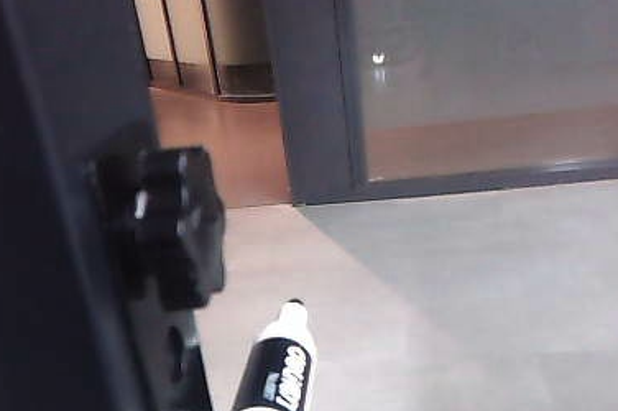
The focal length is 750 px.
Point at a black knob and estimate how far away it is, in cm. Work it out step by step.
Pixel: (176, 212)
Endpoints: (177, 148), (177, 308)
Apparent size = 308 − 148 = 160 px
Actual size ≈ 2.3 cm
Depth = focal length × actual size ÷ apparent size = 750 × 2.3 ÷ 160 = 10.8 cm
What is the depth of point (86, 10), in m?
0.100
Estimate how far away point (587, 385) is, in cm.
163.1
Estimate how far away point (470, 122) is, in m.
2.702
